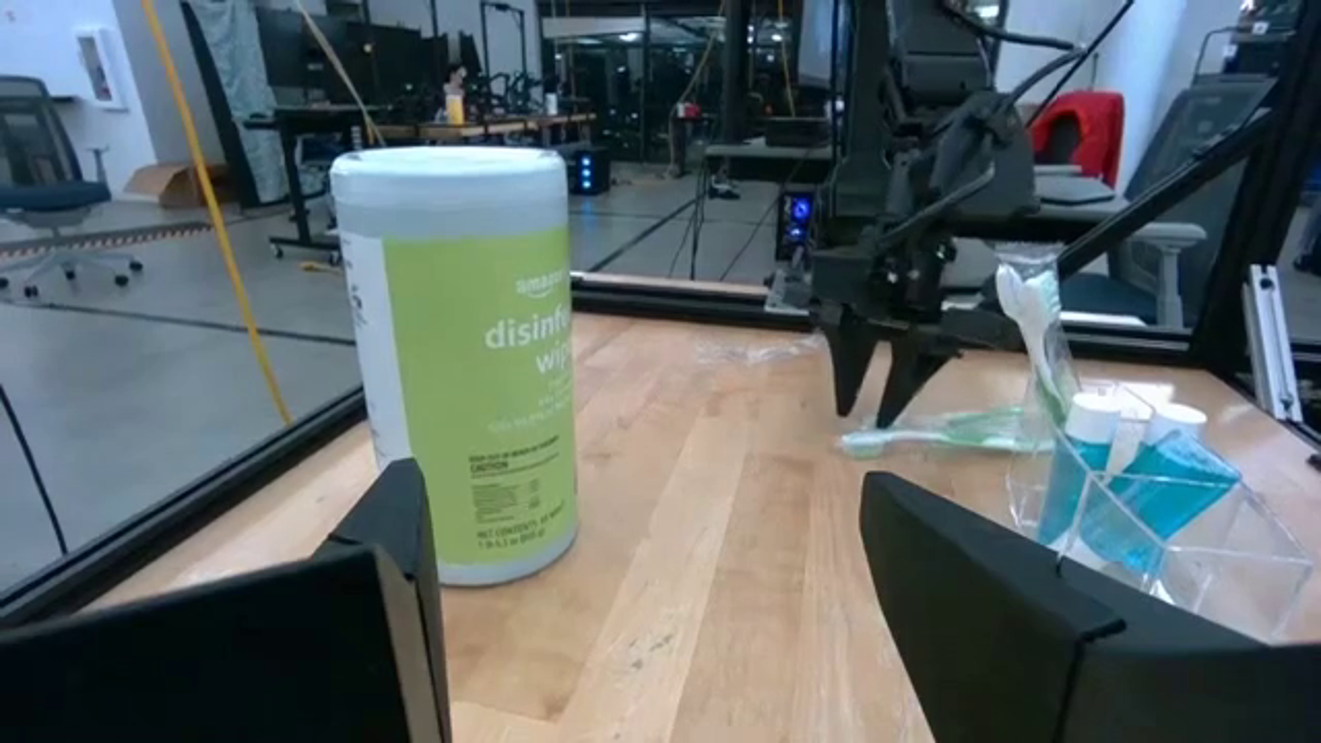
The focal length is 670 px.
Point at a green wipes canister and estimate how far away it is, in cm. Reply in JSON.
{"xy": [450, 213], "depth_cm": 27.2}
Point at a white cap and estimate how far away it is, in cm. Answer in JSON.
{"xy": [1177, 415], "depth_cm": 33.5}
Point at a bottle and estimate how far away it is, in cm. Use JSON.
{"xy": [1084, 442], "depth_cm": 34.4}
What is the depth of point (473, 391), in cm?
30.5
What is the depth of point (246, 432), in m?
2.23
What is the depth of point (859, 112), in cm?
64.0
